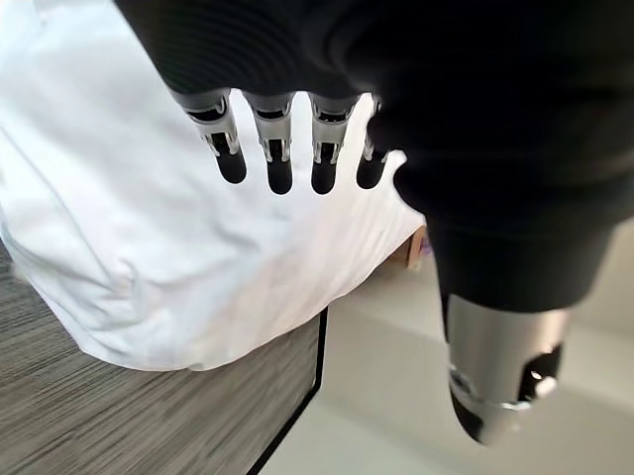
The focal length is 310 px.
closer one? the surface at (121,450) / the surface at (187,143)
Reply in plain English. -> The surface at (187,143) is in front.
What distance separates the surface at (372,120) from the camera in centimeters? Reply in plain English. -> The camera is 7.5 centimetres from the surface at (372,120).
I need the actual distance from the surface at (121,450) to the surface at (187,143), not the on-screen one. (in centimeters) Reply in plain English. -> They're about 97.4 centimetres apart.
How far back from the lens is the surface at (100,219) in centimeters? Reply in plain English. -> 25.8 centimetres from the camera.
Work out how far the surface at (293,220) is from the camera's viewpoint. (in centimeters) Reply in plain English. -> Roughly 33.9 centimetres from the viewpoint.
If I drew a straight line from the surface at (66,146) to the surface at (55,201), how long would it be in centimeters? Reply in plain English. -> The distance is about 4.5 centimetres.
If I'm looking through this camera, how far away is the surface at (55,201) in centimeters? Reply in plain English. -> 25.1 centimetres, roughly.
